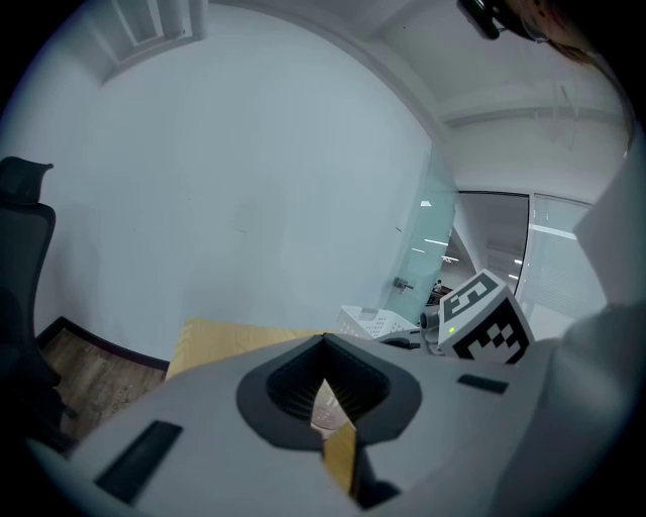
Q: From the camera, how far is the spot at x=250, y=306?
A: 30.2 inches
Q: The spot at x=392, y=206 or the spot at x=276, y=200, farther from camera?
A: the spot at x=392, y=206
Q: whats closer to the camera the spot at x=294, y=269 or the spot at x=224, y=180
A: the spot at x=224, y=180
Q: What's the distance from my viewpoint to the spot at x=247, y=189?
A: 24.7 inches
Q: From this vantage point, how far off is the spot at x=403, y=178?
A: 41.2 inches
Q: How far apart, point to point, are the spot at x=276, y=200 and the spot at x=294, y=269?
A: 14.7 inches
